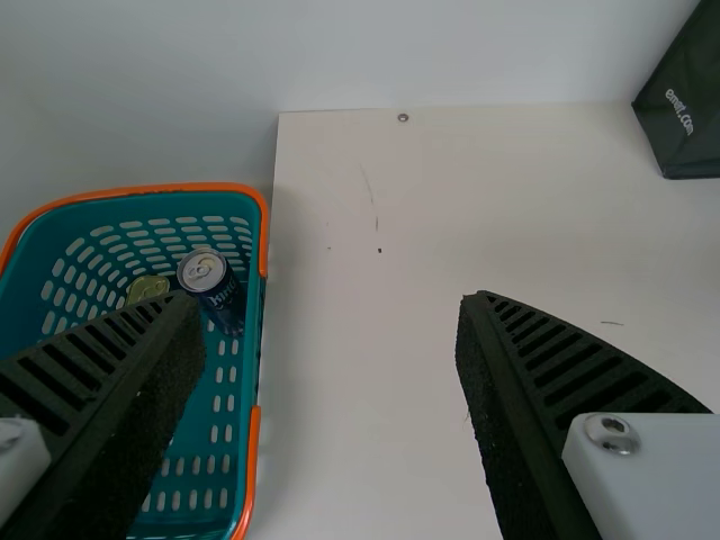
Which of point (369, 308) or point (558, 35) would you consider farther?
point (558, 35)

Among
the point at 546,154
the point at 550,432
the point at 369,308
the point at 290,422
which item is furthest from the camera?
the point at 546,154

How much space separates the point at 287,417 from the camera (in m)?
0.426

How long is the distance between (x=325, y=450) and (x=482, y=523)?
15.2 centimetres

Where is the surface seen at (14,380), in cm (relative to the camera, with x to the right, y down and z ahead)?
(-6.3, 2.1, 7.9)

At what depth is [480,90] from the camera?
582mm

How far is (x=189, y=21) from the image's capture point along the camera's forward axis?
490 millimetres

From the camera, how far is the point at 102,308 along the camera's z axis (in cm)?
56.8

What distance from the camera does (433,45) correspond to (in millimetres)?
523

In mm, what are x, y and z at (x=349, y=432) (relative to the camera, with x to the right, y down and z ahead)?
(-10, 162, 418)

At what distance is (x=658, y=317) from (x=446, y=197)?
0.264 meters

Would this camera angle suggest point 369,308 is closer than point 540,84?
Yes

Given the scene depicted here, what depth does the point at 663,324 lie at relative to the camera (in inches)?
17.99

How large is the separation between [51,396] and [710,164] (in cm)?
67.2

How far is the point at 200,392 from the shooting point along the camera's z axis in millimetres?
576

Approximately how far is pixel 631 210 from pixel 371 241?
1.029 ft

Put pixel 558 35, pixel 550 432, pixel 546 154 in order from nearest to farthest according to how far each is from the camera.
pixel 550 432
pixel 558 35
pixel 546 154

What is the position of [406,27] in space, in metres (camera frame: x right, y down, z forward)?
(0.054, -0.272, 0.503)

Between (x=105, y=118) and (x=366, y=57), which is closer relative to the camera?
(x=366, y=57)

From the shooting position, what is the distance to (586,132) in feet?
1.891

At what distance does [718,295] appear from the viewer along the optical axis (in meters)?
0.470

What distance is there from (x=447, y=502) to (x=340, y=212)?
32.7 cm

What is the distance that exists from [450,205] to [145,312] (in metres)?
0.463
